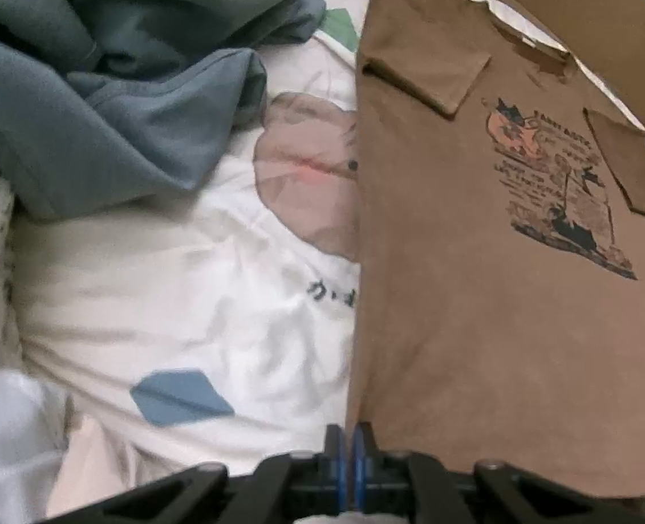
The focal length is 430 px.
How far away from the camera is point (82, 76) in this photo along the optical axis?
244mm

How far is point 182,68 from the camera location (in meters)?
0.300

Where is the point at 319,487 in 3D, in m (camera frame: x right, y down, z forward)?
(-0.001, 0.050, 0.085)

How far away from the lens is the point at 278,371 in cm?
25.3

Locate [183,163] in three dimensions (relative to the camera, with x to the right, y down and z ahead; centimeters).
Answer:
(-9.0, -6.6, 26.4)

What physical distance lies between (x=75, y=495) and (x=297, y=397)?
14.4cm

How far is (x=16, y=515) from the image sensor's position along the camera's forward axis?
0.405ft

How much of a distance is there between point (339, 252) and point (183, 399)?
0.470 ft

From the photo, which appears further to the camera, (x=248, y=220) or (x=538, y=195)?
(x=538, y=195)

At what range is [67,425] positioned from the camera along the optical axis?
188mm

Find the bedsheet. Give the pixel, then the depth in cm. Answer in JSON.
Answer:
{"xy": [211, 299], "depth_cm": 26.1}

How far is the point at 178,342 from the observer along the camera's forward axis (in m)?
0.245

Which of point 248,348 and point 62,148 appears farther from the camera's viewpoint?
point 248,348

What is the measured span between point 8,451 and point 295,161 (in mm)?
269

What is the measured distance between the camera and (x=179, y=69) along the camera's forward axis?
0.298 m

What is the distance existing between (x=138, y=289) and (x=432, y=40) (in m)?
0.402

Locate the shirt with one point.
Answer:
(507, 299)

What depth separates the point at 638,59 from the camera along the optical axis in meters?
0.545

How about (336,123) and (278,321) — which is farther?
(336,123)
